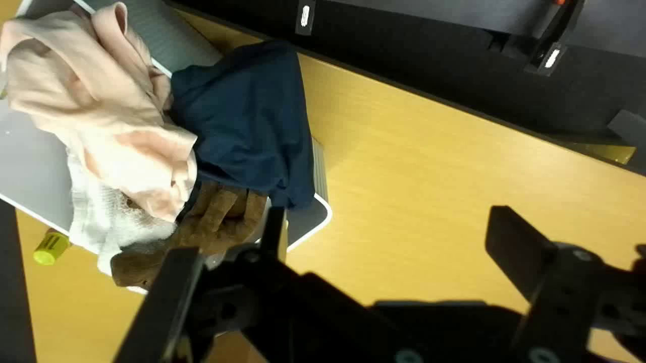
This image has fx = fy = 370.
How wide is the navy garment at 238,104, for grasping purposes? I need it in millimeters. about 116 millimeters
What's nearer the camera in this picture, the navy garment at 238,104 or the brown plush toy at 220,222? the navy garment
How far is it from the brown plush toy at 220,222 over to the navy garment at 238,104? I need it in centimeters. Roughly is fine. about 21 centimeters
